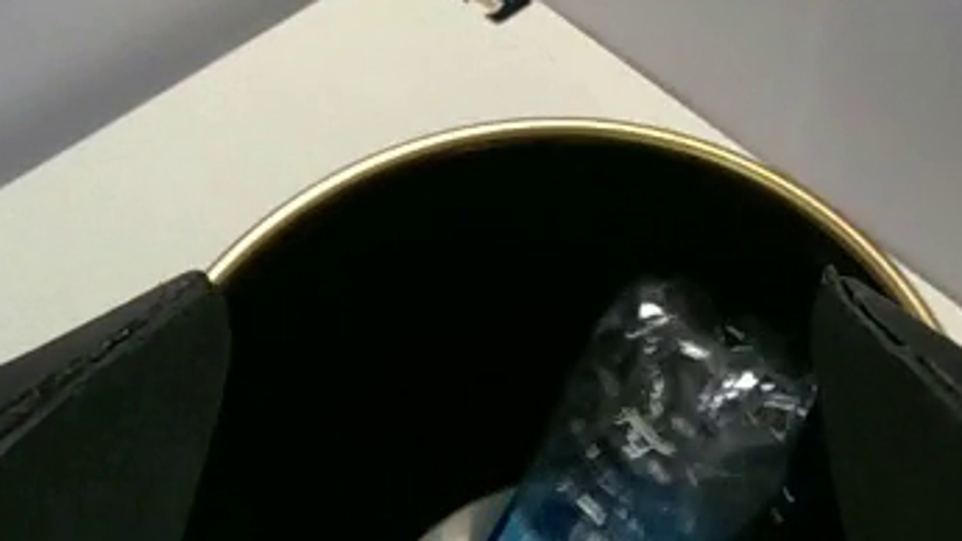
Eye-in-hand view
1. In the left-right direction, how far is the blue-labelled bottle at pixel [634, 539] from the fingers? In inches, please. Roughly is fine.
1 inch to the right.
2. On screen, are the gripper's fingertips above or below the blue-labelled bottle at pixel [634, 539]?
The gripper's fingertips appear above the blue-labelled bottle at pixel [634, 539] in the camera image.
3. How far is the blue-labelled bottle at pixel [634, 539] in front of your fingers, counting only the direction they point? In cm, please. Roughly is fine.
5 centimeters.
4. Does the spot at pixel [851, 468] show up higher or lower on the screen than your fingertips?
The spot at pixel [851, 468] is lower in the picture.
